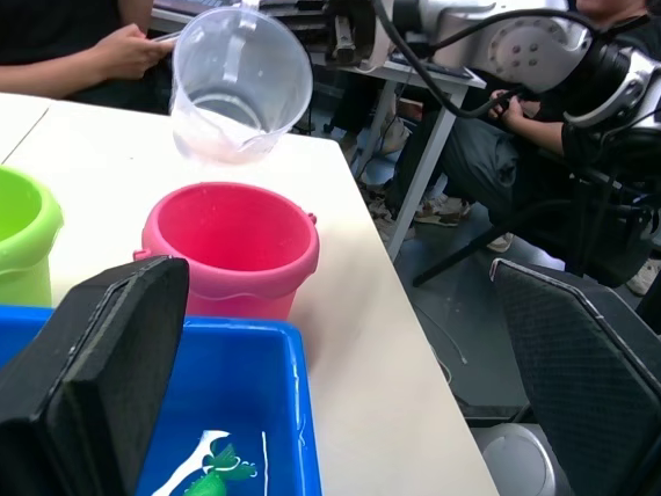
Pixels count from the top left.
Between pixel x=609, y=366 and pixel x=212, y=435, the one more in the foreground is pixel x=609, y=366.
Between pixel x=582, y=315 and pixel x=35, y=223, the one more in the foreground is pixel x=582, y=315.
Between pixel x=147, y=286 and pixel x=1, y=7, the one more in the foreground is pixel x=147, y=286.
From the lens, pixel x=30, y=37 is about 85.4 cm away.
